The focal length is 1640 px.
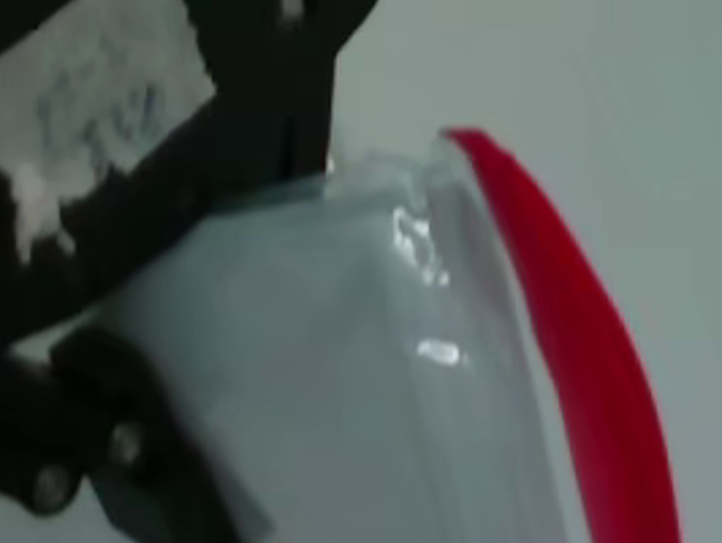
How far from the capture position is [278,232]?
14.8cm

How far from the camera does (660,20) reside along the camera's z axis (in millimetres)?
436

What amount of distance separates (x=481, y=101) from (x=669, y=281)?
89mm

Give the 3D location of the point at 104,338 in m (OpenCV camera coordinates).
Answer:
(-0.025, 0.006, 0.161)

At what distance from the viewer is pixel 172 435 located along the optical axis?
16.5 centimetres

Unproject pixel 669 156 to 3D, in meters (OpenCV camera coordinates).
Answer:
(0.081, -0.030, 0.428)

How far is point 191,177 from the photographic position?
149mm

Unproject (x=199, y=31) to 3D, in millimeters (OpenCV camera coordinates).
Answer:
(-14, -21, 146)

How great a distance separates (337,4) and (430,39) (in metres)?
0.347

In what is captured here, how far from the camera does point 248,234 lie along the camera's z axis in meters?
0.150

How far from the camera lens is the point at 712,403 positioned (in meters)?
0.408

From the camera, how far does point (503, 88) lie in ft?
1.560

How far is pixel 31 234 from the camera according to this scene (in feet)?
0.453

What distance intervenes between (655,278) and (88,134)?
0.995 feet

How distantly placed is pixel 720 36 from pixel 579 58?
0.047 m

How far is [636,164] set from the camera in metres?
0.436
